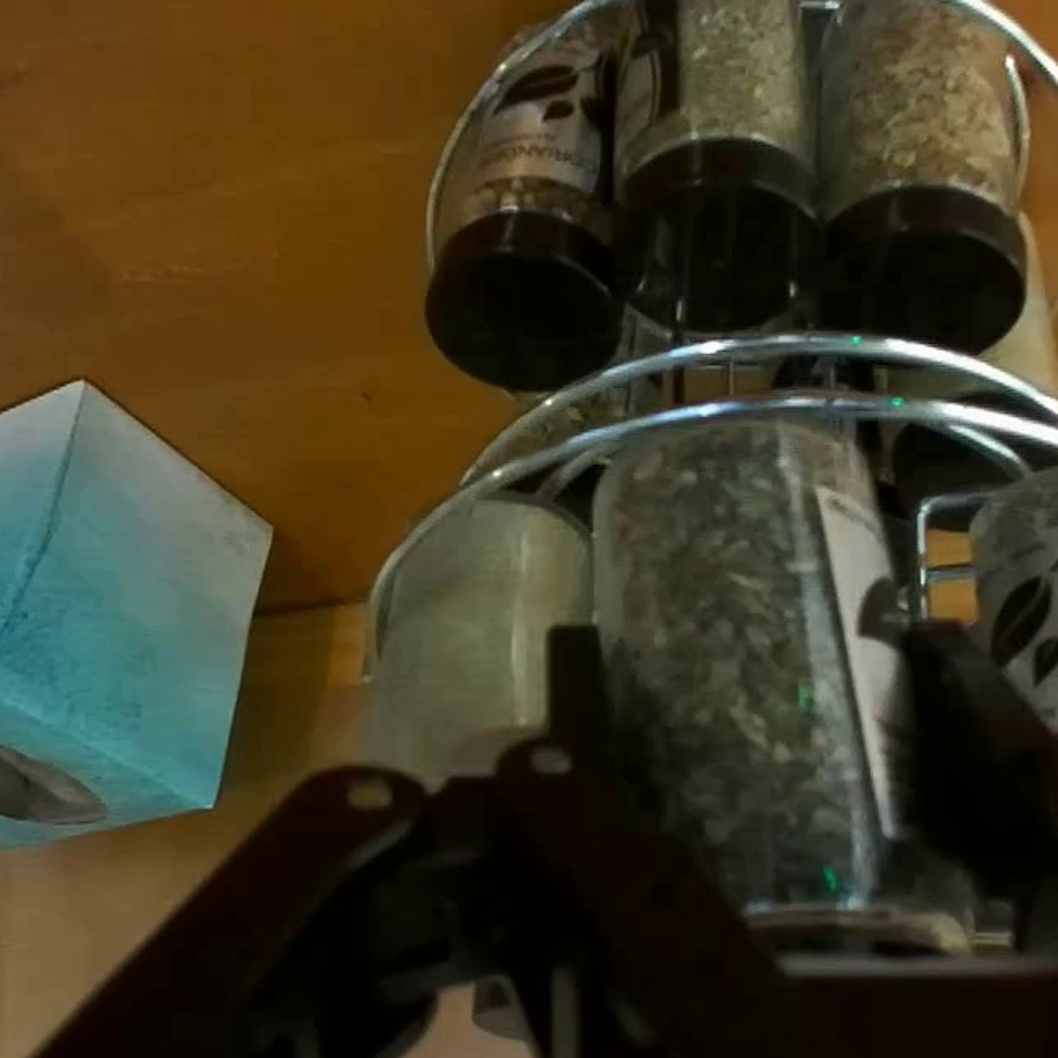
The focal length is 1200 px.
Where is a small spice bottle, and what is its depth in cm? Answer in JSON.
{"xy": [525, 268], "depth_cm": 25.6}
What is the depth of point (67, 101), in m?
0.350
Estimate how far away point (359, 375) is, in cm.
44.0
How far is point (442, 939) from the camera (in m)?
0.117
